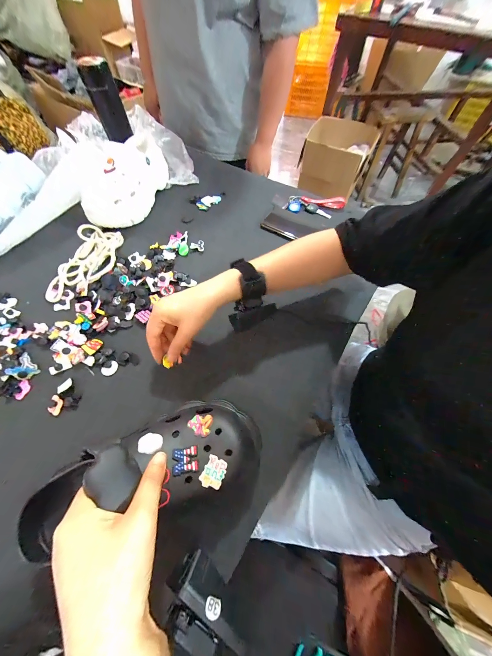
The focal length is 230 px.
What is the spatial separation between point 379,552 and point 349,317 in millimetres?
421

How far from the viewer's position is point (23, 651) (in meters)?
0.187

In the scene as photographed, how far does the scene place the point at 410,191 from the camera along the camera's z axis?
207.1 centimetres

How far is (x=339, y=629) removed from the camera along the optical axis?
1.493 feet

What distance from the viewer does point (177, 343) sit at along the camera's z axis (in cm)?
30.8

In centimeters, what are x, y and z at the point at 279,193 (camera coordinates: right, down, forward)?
(8.3, -33.4, 56.4)

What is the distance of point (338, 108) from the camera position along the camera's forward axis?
1.898m

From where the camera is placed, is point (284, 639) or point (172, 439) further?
point (284, 639)

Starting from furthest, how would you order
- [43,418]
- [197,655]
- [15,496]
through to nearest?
[43,418]
[15,496]
[197,655]

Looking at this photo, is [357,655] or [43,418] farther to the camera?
[357,655]

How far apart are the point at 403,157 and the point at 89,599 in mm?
2688

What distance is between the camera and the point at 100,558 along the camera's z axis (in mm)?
152

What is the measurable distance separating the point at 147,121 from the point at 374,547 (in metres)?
1.103

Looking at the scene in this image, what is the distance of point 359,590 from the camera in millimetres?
487

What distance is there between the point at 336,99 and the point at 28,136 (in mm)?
2154

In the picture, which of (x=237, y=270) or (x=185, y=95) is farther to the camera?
(x=185, y=95)

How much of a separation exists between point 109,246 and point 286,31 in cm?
77.6

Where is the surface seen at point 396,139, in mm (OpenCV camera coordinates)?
(1179, -1476, 1776)

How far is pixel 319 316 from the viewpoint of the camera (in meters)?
0.411

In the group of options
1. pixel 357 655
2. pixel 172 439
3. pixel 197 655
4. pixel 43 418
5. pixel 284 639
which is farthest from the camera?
pixel 284 639

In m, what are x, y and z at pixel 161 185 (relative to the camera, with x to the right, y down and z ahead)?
(-0.211, -0.357, 0.567)

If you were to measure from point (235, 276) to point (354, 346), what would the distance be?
0.413 meters

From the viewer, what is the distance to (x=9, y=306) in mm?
413
